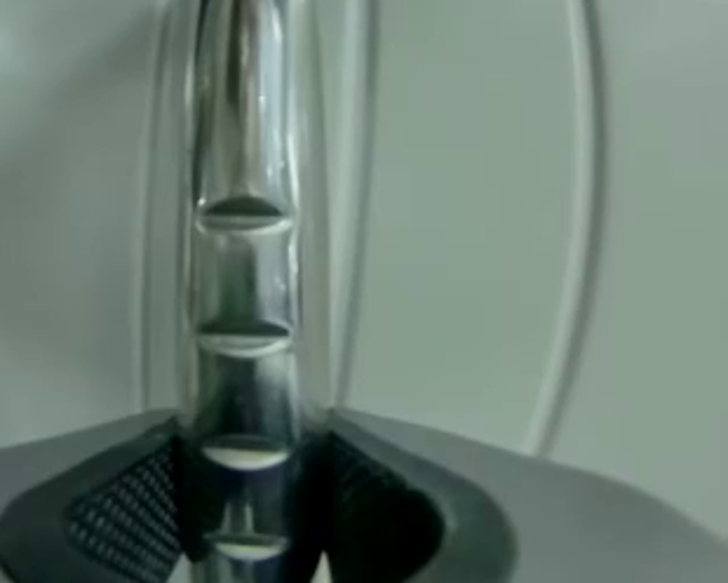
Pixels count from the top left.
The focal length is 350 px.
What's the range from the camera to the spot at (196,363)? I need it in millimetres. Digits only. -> 74
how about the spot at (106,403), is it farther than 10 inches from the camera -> no
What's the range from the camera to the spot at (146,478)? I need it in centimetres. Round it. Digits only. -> 7
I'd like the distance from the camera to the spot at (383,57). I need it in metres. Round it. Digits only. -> 0.10
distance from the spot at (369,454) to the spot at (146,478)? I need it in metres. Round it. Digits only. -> 0.05
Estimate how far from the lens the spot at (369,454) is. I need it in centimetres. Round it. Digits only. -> 8
